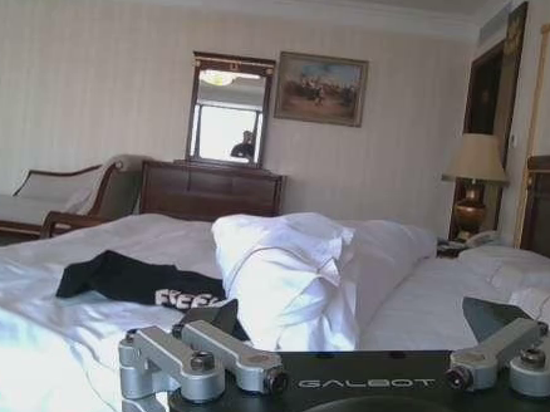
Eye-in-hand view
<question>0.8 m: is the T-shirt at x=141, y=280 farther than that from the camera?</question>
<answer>yes</answer>
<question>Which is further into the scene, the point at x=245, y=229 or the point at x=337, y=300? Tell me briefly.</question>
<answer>The point at x=245, y=229 is farther.</answer>
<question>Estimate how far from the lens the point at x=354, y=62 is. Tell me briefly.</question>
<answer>4.34 m, roughly.</answer>
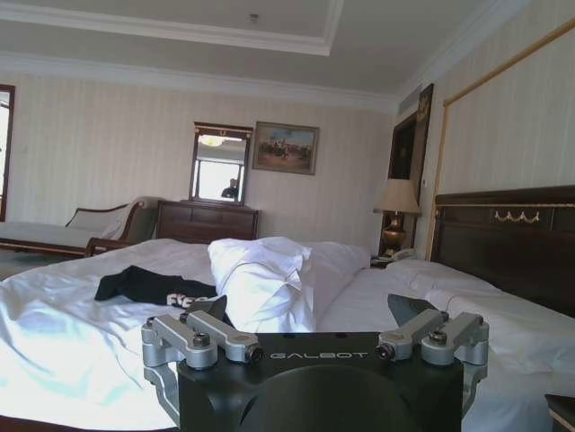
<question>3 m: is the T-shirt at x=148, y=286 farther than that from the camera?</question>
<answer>no</answer>
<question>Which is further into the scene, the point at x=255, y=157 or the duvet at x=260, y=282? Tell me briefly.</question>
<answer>The point at x=255, y=157 is farther.</answer>
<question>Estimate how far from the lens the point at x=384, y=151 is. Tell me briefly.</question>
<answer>4.44 m, roughly.</answer>
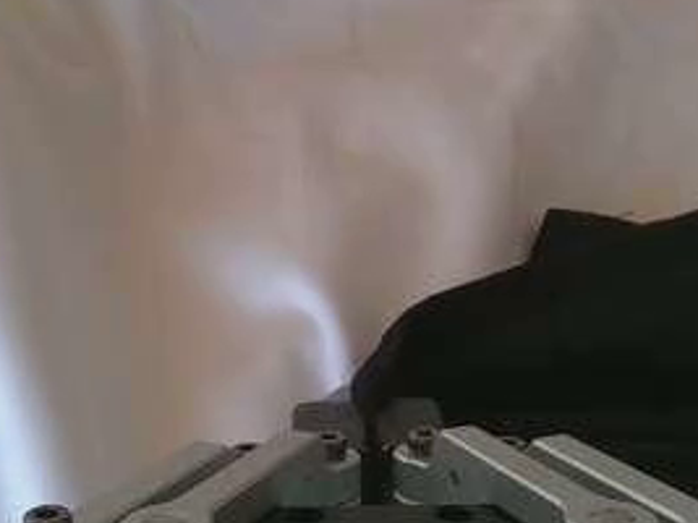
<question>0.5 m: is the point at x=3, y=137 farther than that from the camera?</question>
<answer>no</answer>
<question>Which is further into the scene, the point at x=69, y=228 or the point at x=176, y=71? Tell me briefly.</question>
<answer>The point at x=176, y=71 is farther.</answer>
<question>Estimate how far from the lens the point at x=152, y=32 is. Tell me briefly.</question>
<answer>0.30 m, roughly.</answer>
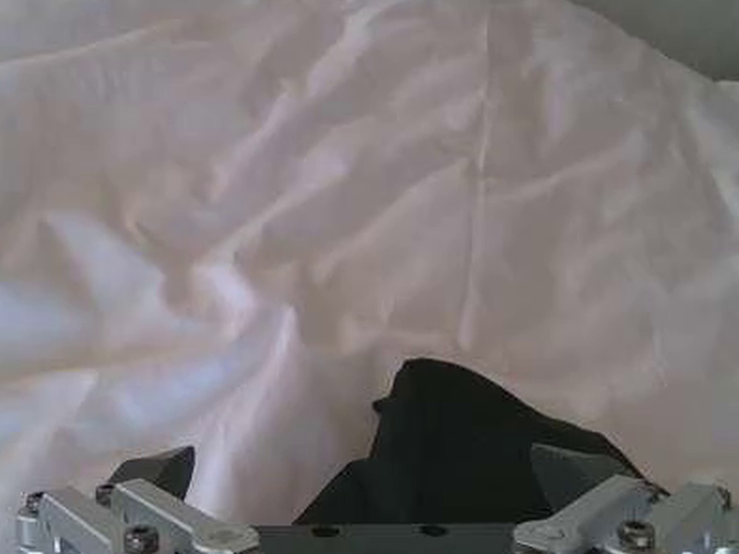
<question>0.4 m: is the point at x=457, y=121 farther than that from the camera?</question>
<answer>yes</answer>
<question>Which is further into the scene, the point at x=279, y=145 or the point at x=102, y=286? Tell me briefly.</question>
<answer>The point at x=279, y=145 is farther.</answer>
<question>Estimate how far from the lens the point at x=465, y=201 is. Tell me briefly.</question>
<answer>0.66 m, roughly.</answer>
